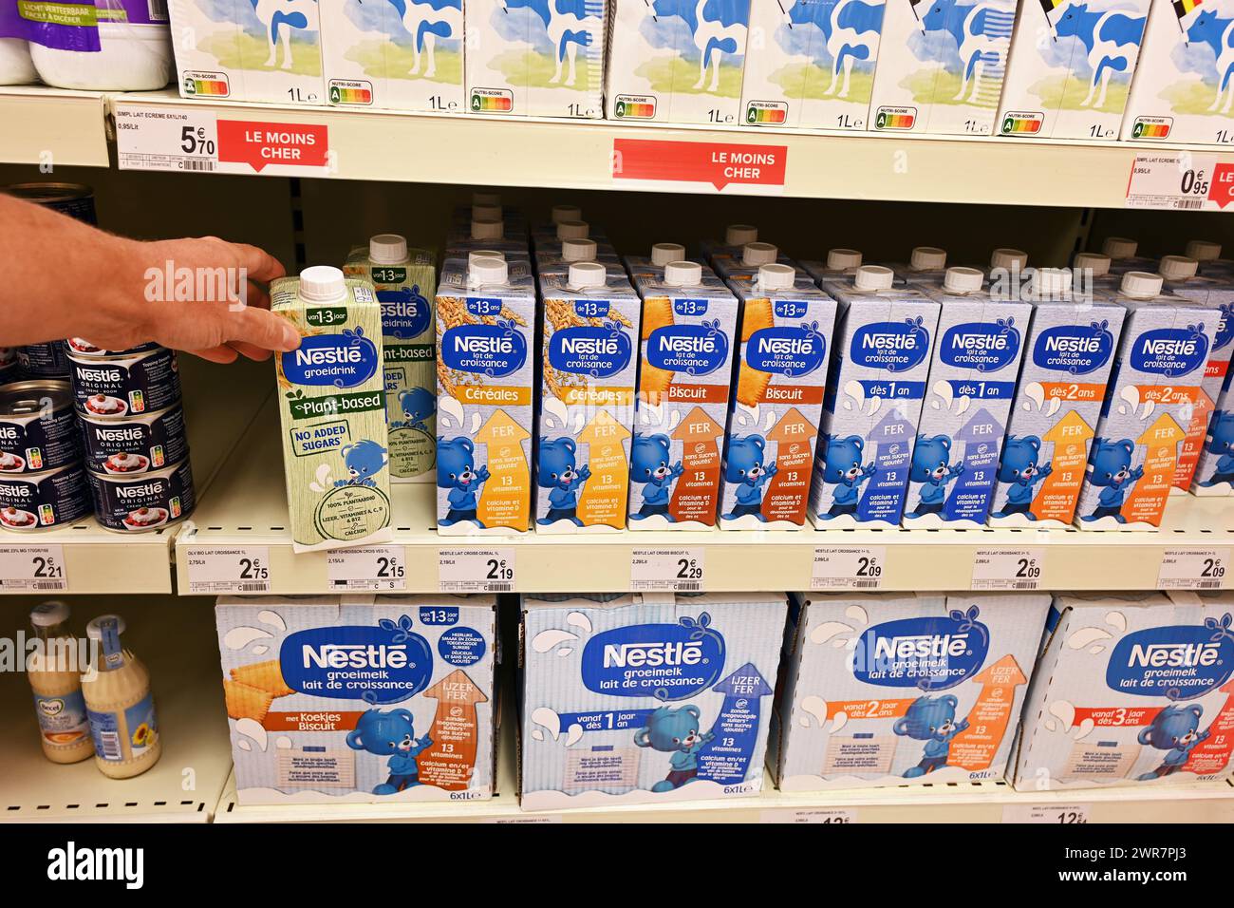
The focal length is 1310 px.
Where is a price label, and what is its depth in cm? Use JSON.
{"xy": [1047, 813], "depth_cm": 116.8}
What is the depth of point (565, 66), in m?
0.92
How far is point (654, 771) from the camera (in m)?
1.12
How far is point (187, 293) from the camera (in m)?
0.93
